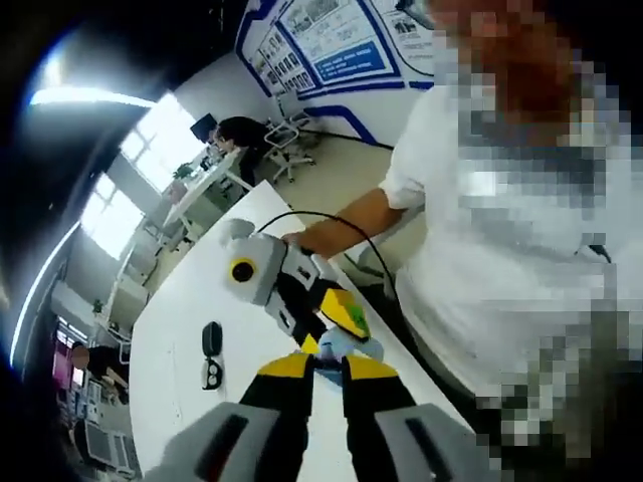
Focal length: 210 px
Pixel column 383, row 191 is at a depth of 39 cm.
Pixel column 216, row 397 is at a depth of 34 cm.
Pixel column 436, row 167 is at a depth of 25 cm.
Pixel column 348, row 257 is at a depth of 51 cm.
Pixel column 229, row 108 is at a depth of 319 cm.
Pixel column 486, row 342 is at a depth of 21 cm.
